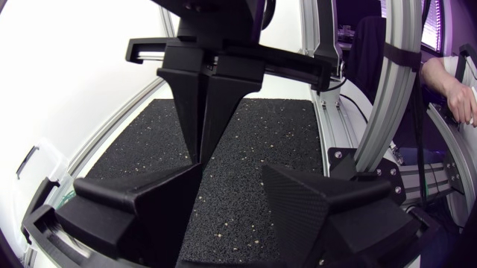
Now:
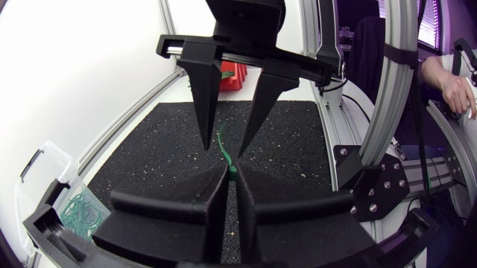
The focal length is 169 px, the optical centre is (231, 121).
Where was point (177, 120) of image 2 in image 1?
[170, 117]
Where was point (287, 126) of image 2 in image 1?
[281, 125]
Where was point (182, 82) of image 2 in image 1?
hidden
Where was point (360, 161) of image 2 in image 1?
[355, 166]
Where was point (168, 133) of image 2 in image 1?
[161, 130]
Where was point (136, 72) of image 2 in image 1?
[132, 68]
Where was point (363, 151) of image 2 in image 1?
[358, 155]
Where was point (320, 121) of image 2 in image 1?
[316, 121]
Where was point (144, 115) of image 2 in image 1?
[140, 111]
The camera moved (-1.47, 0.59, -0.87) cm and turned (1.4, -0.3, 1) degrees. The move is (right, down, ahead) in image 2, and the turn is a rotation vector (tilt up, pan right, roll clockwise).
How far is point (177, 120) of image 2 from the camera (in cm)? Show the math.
Same point in image 1: (170, 117)
Lens distortion: small
With the camera's turn undone = (170, 117) rotated by (-1.4, 0.3, -1) degrees = (171, 122)
Parallax in x = 171 − 177 = -6 px, too small to triangulate
Estimated depth ≈ 51.9 cm
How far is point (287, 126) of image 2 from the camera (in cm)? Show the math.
Same point in image 1: (281, 125)
Lens distortion: small
With the camera's turn undone = (281, 125) rotated by (-1.4, 0.3, -1) degrees = (282, 128)
Parallax in x = 282 − 287 = -5 px, too small to triangulate
Estimated depth ≈ 40.3 cm
